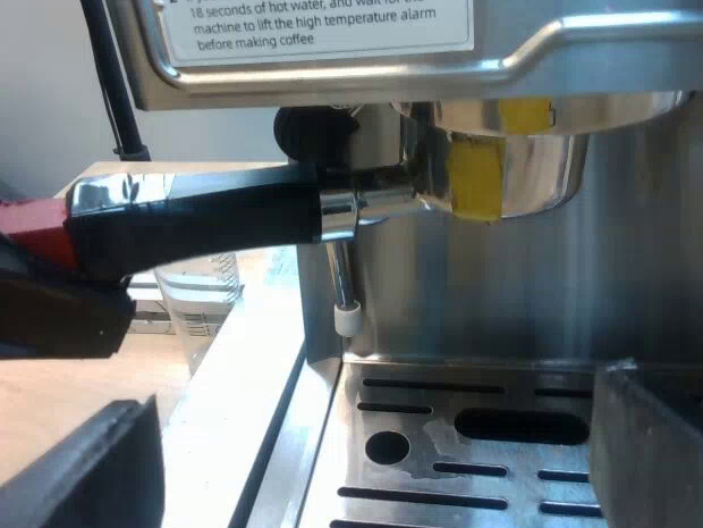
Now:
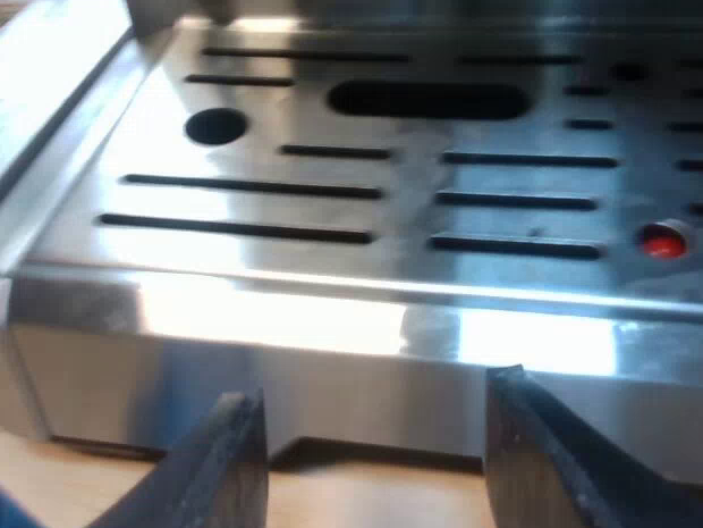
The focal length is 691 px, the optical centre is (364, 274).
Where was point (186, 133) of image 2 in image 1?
[370, 453]
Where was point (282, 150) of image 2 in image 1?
[437, 467]
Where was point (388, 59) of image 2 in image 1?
[488, 390]
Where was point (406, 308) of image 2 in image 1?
out of view
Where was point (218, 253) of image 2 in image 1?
out of view
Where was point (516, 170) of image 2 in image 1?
[588, 487]
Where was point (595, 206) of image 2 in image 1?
hidden
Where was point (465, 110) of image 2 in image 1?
[545, 431]
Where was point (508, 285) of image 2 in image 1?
out of view
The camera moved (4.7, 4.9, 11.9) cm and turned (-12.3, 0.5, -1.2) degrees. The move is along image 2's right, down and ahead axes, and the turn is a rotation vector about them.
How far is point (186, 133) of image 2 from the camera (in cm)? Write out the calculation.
Same point in image 1: (370, 453)
Lens distortion: small
Without the rotation = (370, 453) rotated by (12.3, -0.5, 1.2) degrees = (362, 301)
Disparity in x = 362 − 186 = 176 px
Pixels from centre = 362 − 364 = -2 px
Depth = (focal length × move right − pixels from centre × move ahead) ÷ disparity = (691 × 4.7 − (-2) × 11.9) ÷ 176 = (3247.7 − (-23.8)) ÷ 176 = 3271.5 ÷ 176 = 18.6 cm
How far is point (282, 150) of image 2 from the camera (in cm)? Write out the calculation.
Same point in image 1: (437, 467)
Lens distortion: small
Without the rotation = (437, 467) rotated by (12.3, -0.5, 1.2) degrees = (426, 315)
Disparity in y = 315 − 150 = 165 px
Pixels from centre = 315 − 274 = 41 px
Depth = (focal length × move down − pixels from centre × move ahead) ÷ disparity = (691 × 4.9 − 41 × 11.9) ÷ 165 = (3385.9 − 487.9) ÷ 165 = 2898 ÷ 165 = 17.6 cm
